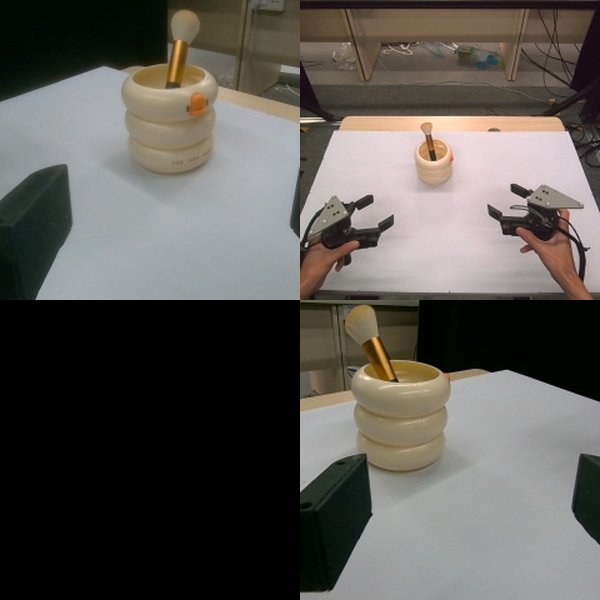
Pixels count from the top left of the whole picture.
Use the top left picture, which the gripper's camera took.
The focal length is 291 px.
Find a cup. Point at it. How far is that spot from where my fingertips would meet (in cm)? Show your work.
Where the fingertips would meet: pixel (177, 176), depth ≈ 11.2 cm
Cup: pixel (169, 120), depth ≈ 28.8 cm
Ahead = object depth - fingertip depth = 28.8 - 11.2 = 17.6 cm
Right of the fingertips ≈ 0.7 cm
Down from the fingertips ≈ -4.5 cm
Straight-line distance = √(ahead² + right² + down²) = √(17.6² + 0.7² + (-4.5)²) = 18.2 cm
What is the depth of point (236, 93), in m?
0.556
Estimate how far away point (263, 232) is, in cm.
25.8
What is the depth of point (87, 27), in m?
1.116
